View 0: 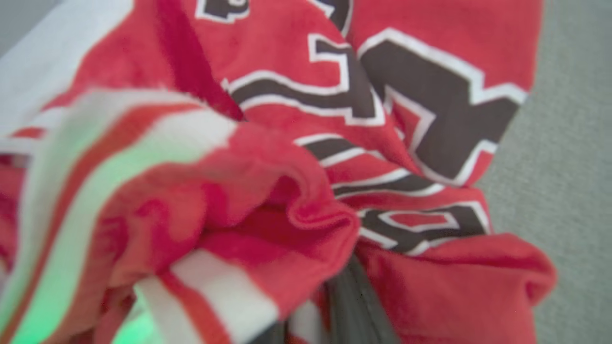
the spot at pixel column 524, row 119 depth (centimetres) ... 12.3
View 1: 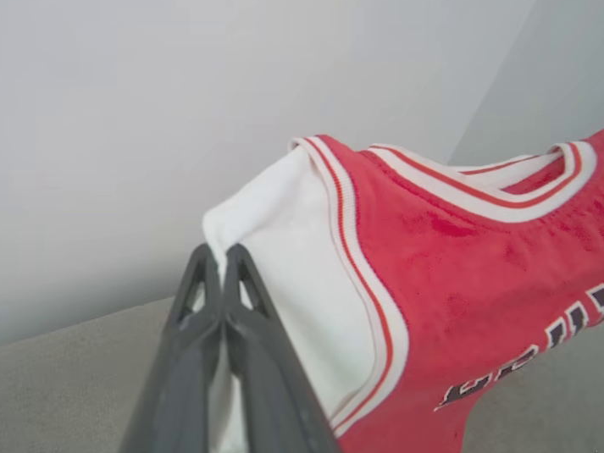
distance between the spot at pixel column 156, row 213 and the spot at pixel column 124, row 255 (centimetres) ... 8.6
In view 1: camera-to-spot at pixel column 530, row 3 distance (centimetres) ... 57.2
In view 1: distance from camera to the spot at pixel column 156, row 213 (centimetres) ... 53.7
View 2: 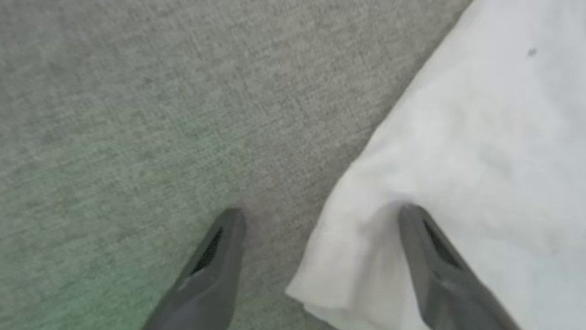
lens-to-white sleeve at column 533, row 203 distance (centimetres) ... 10.5
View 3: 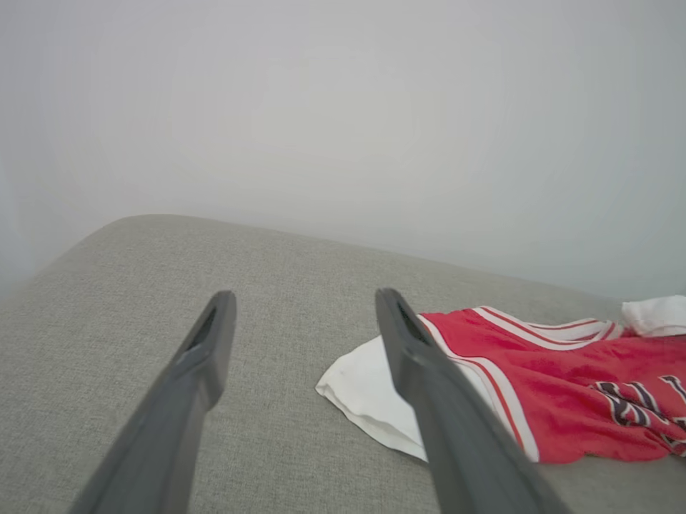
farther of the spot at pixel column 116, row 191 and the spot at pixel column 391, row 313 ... spot at pixel column 116, row 191
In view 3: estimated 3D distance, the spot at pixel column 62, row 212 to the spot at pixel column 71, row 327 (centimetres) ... 52.3
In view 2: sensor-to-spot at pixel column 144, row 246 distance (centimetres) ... 9.7
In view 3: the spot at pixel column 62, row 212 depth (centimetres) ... 64.4
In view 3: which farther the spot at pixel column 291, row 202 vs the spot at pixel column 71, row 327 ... spot at pixel column 291, row 202
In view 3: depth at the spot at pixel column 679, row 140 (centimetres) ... 59.2
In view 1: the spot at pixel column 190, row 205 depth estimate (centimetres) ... 55.2
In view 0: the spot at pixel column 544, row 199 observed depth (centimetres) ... 11.0
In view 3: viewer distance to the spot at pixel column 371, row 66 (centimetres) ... 51.8
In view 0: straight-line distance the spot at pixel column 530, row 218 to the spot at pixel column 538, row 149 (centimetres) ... 3.9
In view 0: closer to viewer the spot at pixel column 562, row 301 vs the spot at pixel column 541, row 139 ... spot at pixel column 562, row 301
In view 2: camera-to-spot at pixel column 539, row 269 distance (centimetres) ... 10.8
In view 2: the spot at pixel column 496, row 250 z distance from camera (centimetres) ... 10.8
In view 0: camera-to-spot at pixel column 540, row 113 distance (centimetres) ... 12.5
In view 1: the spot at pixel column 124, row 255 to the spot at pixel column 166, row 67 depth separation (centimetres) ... 16.2
